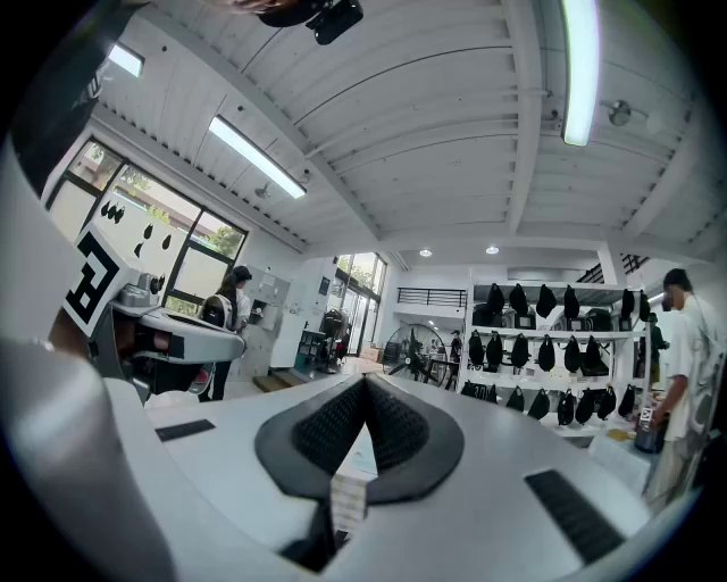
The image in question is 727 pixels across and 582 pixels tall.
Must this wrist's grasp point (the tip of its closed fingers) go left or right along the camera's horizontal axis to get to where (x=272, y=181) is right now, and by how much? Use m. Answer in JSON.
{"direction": "left", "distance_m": 1.314}

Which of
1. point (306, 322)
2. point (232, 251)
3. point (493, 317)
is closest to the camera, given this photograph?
point (493, 317)

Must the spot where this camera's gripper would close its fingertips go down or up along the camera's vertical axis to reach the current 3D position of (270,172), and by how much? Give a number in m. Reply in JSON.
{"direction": "up", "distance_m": 1.230}

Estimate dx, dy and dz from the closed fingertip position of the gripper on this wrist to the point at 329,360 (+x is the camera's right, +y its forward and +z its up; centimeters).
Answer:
(-95.8, 415.5, -185.8)

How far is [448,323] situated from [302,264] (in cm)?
604.4

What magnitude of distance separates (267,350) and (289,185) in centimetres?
261.8

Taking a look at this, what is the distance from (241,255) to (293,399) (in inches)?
138.62

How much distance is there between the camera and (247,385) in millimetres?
2153

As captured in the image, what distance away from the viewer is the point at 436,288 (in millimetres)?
7146

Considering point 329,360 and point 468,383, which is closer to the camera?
point 468,383

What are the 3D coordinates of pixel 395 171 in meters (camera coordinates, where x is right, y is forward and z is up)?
(0.320, 1.646, 1.285)

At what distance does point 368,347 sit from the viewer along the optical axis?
20.402 feet

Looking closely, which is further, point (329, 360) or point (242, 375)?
point (329, 360)

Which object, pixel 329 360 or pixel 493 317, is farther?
pixel 329 360

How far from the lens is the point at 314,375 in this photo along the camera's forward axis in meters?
2.948

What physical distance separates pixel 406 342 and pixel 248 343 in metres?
2.444

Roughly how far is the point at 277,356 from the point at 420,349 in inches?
100.17

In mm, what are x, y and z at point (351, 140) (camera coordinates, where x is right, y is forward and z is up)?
(-147, 1363, 1448)

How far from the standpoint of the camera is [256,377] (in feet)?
7.844

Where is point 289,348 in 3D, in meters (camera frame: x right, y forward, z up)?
(-1.489, 3.028, -1.153)

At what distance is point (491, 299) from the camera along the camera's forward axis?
1296mm

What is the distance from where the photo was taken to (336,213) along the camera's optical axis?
8.365ft

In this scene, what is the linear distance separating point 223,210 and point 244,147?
6.251 ft

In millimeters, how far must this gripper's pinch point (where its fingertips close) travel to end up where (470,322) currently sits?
1558

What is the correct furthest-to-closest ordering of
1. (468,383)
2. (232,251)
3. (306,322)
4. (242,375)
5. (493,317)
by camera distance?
(306,322), (232,251), (242,375), (493,317), (468,383)

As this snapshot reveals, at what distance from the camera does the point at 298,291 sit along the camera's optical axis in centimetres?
347.6

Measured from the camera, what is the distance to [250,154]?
115.9cm
